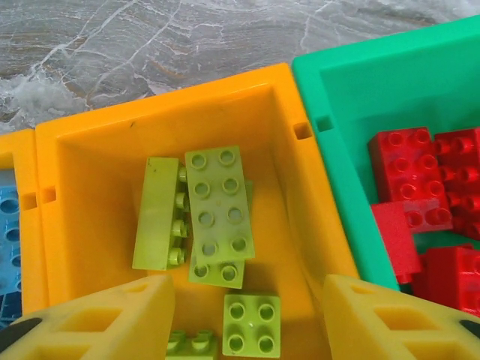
> How far should I advance the hand so its fingertips are level with the lime legos at (218, 203)?
(A) 41 mm
(B) 23 mm
(C) 73 mm
(C)
> How far should I advance the hand so its fingertips are level with the orange bins at (97, 151)?
(A) 68 mm
(B) 146 mm
(C) 311 mm
(A)
> How far should I advance the hand so its fingertips are level with the green bin at (338, 97)?
(A) 90 mm
(B) 190 mm
(A)
> How far should I advance the hand so its fingertips are level with the orange bin at (97, 180)?
(A) 102 mm
(B) 150 mm
(C) 70 mm
(C)
> Is the lime legos at (218, 203) within 9 mm of the gripper's line of approach?
(A) Yes
(B) No
(B)
> Should you shift left or right to be lined up with the orange bins at (97, 151)?
(A) left
(B) right
(A)
> Align with the green bin at (338, 97): left or right?
(A) right
(B) left
(A)
> For the fingers to point straight at the orange bin at (97, 180), how much horizontal and vertical travel is needed?
(A) 79 mm to the right and 5 mm up
(B) 79 mm to the left and 5 mm up
(B)
